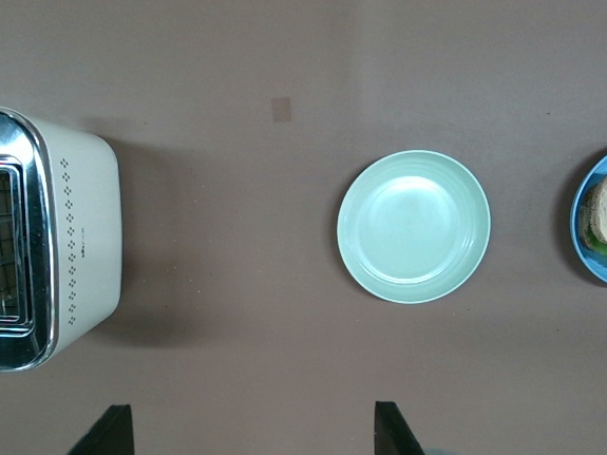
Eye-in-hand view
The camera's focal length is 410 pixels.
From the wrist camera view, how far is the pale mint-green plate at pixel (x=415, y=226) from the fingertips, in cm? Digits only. 43
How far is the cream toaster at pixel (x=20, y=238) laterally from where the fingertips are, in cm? left 23
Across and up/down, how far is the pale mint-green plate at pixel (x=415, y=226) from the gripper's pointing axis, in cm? right 19, up 7
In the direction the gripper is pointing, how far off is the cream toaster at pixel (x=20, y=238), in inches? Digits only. 8
